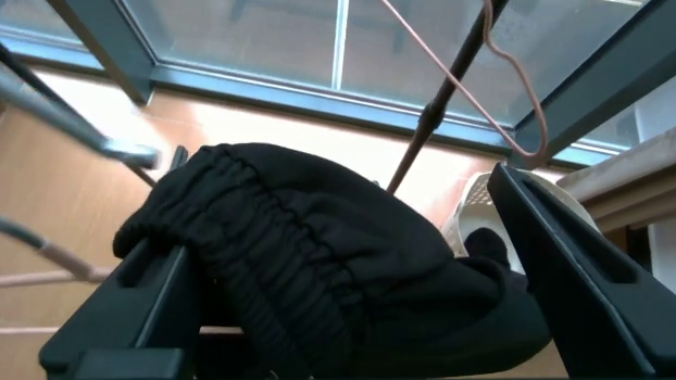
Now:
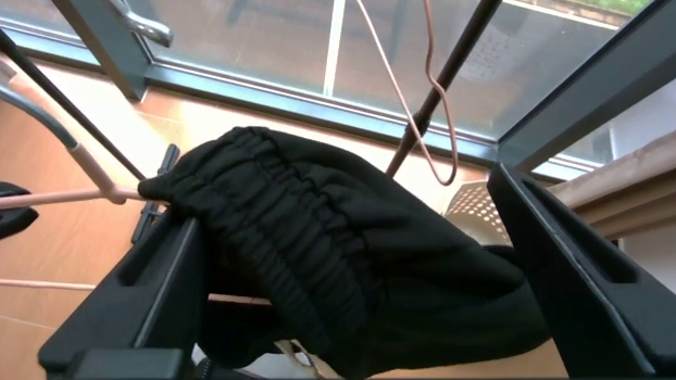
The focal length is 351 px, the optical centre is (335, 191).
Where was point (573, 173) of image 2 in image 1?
[597, 157]
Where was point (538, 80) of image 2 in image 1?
[557, 62]
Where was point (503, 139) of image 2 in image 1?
[520, 125]
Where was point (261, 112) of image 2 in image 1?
[268, 109]
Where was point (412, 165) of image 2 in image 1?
[428, 157]
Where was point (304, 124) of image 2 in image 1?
[313, 119]
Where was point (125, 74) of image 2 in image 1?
[130, 77]
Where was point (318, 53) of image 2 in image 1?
[325, 46]
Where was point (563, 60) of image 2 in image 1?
[584, 38]
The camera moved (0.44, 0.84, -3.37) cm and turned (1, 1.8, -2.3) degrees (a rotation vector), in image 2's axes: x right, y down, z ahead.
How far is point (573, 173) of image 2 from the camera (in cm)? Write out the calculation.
In image 1: (597, 157)
Lens distortion: small
With the camera's turn undone = (597, 157) rotated by (-1, -1.8, 2.3) degrees = (581, 174)
Shift in x = 581 - 573 = 8 px, too small to triangulate
Depth: about 140.0 cm
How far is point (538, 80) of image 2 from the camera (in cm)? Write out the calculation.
In image 1: (557, 62)
Lens distortion: small
With the camera's turn undone = (557, 62) rotated by (-1, -1.8, 2.3) degrees = (545, 80)
Shift in x = 545 - 538 = 7 px, too small to triangulate
Depth: about 112.0 cm
